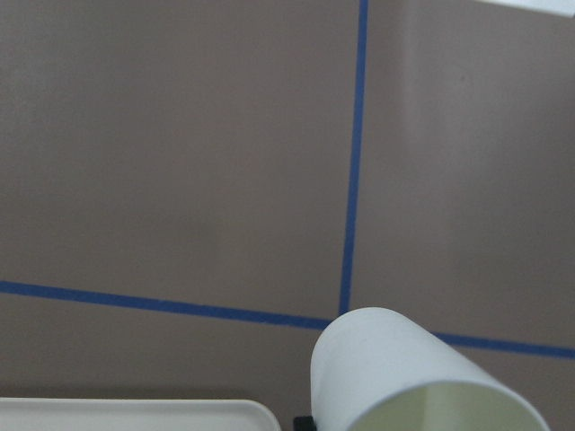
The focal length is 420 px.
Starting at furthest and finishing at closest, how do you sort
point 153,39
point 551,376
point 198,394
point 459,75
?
point 459,75, point 153,39, point 551,376, point 198,394

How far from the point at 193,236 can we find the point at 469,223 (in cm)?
29.7

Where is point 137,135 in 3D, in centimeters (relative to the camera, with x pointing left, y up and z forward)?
(15.3, 8.5, 42.6)

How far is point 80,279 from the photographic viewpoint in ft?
1.226

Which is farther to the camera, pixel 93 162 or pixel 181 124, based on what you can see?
pixel 181 124

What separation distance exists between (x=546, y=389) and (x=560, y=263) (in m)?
0.138

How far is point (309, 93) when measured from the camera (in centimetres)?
47.7

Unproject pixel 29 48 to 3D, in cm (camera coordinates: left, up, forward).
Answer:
(27.1, 17.8, 43.6)

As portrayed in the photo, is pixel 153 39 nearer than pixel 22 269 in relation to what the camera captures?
No

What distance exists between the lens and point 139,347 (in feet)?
1.198

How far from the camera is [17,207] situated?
383 millimetres

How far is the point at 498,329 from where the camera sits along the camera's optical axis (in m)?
0.429

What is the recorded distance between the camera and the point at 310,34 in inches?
19.81

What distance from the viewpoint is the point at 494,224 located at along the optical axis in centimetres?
46.6

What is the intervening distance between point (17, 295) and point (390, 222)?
359 mm

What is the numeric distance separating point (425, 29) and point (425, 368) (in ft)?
1.601

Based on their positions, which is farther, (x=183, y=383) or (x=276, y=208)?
(x=276, y=208)

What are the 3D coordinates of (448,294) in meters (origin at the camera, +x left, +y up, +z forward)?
(-0.166, -0.080, 0.431)

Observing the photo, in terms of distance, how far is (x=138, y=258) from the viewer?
0.388 meters

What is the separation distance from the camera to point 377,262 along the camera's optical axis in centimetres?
42.8

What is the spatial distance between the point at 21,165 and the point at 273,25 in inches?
12.36

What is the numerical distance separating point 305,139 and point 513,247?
0.258 metres

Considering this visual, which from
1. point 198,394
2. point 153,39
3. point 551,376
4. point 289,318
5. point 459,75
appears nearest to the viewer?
point 198,394
